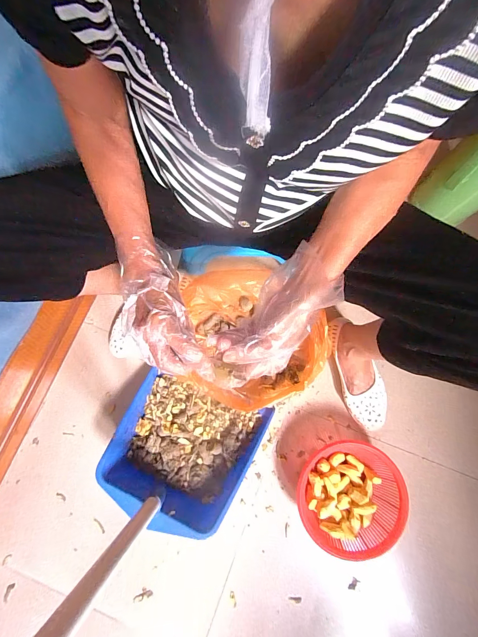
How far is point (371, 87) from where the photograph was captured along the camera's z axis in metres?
0.196

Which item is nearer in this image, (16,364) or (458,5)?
(458,5)

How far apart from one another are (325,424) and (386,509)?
7.00 inches

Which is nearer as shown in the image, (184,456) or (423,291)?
(423,291)

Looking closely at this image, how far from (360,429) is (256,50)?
664 millimetres

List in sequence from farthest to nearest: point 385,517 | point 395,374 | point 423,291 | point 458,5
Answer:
point 395,374
point 385,517
point 423,291
point 458,5

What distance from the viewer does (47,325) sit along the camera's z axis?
2.012ft

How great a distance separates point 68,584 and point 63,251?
62.1cm

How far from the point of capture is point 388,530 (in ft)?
1.826

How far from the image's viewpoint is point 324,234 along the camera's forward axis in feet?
1.147

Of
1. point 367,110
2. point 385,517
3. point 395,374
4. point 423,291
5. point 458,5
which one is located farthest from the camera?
point 395,374

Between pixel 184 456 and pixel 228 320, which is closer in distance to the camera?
pixel 184 456

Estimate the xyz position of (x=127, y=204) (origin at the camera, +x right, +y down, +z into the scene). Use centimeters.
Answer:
(-13.2, -13.6, 36.7)

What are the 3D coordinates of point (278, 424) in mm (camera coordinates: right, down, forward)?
(83, 224, 651)

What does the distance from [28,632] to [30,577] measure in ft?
0.282

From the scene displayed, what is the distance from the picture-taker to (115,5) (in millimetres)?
190

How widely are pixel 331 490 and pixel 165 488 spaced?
313 mm

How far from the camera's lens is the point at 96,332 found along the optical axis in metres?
0.694

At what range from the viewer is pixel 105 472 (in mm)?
535

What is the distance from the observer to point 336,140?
0.236 metres

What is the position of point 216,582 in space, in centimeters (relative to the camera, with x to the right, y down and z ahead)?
(-4.4, 50.9, 59.4)

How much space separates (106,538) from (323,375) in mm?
544

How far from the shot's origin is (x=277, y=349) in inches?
13.04
